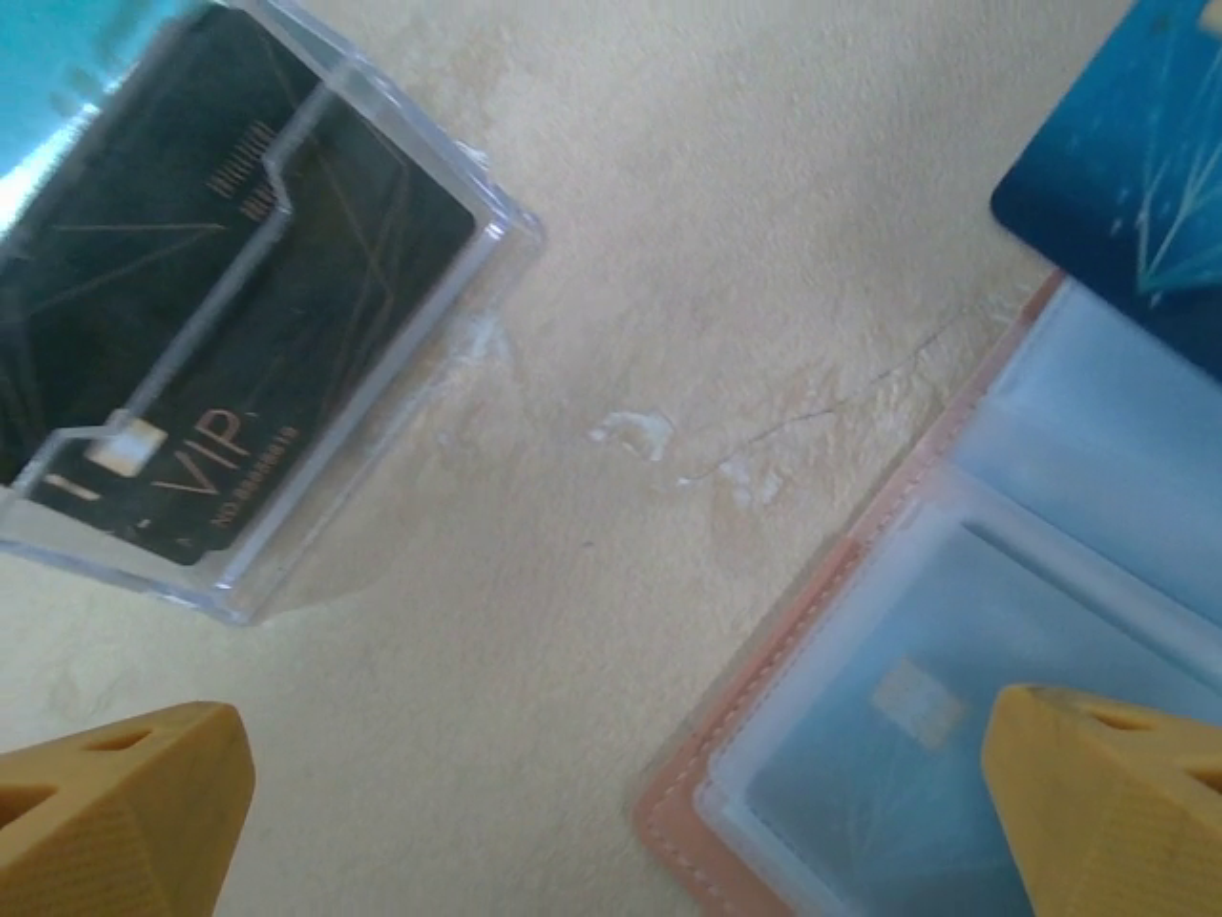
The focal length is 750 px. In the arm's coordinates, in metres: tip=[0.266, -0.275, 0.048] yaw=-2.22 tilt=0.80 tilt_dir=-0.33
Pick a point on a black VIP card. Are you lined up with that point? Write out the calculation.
Black VIP card: pixel (128, 239)
Where the gripper would land if it went straight down: (670, 714)
Offset right in the picture ~ -0.082 m
Offset up in the picture ~ 0.076 m
Picture right, in the arm's axes = (cos(yaw), sin(yaw)) = (cos(-2.22), sin(-2.22)) = (-0.605, -0.797)
Picture up, in the arm's axes = (-sin(yaw), cos(yaw)) = (0.797, -0.605)
Move = offset right * picture right + offset up * picture up = -0.082 * (-0.605, -0.797) + 0.076 * (0.797, -0.605) = (0.110, 0.019) m
New position = tip + move = (0.266, -0.275) + (0.110, 0.019) = (0.376, -0.256) m
Distance to move = sqrt(0.110**2 + 0.019**2) = 0.112 m
Lined up (within 0.02 m)? 0.112 >= 0.02, so no
